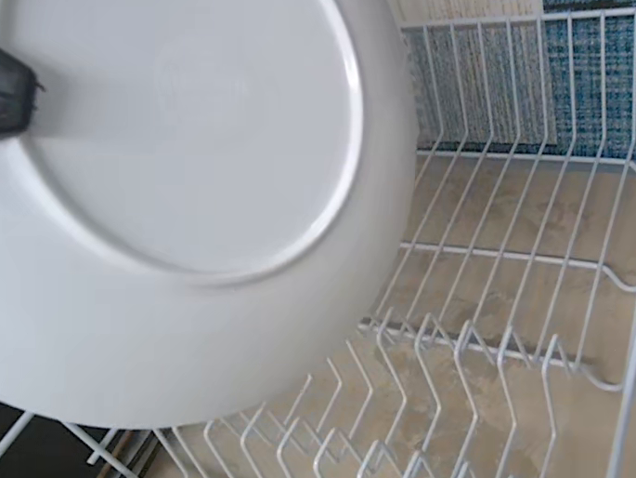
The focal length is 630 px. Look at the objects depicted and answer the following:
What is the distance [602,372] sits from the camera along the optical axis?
38.5cm

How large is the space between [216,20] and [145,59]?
0.025 metres

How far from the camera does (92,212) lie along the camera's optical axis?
18.7 centimetres

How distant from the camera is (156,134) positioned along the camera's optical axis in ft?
0.637

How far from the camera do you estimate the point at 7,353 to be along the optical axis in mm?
186

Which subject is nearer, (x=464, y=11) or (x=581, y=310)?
(x=581, y=310)

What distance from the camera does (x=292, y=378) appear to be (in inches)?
9.00

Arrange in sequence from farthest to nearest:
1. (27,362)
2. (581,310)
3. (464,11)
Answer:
(464,11) → (581,310) → (27,362)

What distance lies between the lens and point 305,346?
0.225 metres

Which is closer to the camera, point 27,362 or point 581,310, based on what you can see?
point 27,362

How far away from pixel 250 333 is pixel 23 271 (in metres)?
0.064

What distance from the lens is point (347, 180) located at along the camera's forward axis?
8.57 inches

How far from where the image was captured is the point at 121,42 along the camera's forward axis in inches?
7.48

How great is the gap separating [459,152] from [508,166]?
0.053m

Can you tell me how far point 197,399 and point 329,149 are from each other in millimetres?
87

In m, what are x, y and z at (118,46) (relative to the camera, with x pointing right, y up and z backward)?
(-0.051, 0.048, -0.190)

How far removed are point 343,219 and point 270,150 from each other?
32mm

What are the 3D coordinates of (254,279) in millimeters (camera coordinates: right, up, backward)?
(-18, -13, -206)

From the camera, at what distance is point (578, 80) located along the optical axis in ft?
1.678

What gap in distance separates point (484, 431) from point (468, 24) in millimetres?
327

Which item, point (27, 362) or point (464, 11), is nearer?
point (27, 362)

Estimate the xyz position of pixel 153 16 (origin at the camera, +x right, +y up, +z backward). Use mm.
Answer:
(-43, 57, -194)

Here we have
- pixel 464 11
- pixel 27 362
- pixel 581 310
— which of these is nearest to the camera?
pixel 27 362
